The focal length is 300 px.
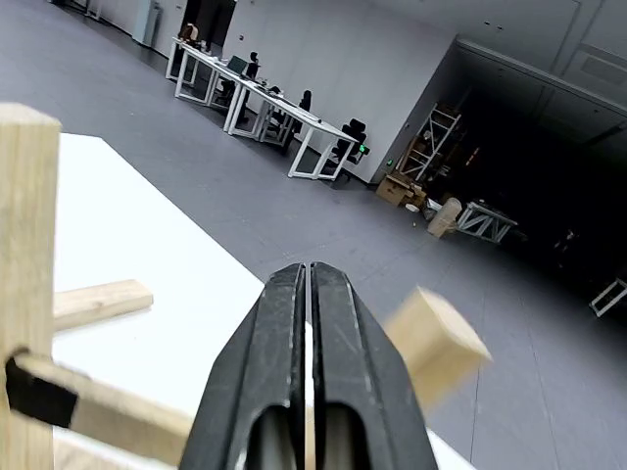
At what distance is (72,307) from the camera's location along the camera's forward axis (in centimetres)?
27.7

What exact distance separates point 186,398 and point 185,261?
0.21m

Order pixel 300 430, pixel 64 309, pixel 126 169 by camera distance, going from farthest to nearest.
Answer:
pixel 126 169, pixel 64 309, pixel 300 430

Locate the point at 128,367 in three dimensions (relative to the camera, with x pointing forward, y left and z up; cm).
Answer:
(27.7, 16.9, -10.6)

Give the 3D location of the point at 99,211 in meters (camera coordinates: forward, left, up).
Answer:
(0.441, 0.313, 0.063)

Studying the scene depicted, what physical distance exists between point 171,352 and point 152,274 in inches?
4.82

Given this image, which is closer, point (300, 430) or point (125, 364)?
point (300, 430)

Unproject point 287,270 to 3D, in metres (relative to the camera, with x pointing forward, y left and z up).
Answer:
(0.085, 0.007, -0.005)

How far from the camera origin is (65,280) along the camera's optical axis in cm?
32.3

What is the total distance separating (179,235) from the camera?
1.576 ft

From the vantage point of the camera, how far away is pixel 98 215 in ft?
1.41

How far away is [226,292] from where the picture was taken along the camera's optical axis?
41.5cm

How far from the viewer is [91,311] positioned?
0.937 ft

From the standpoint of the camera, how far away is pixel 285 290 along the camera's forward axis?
0.248 ft

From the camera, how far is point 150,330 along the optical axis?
1.042 feet

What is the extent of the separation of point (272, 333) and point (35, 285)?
95 mm

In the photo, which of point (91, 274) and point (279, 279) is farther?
point (91, 274)

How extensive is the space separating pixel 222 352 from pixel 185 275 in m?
0.38

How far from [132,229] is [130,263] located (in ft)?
0.27

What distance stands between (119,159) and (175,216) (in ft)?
0.68

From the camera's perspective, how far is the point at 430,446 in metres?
0.05

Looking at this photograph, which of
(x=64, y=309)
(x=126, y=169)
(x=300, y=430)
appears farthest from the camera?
(x=126, y=169)

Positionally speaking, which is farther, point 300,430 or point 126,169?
point 126,169
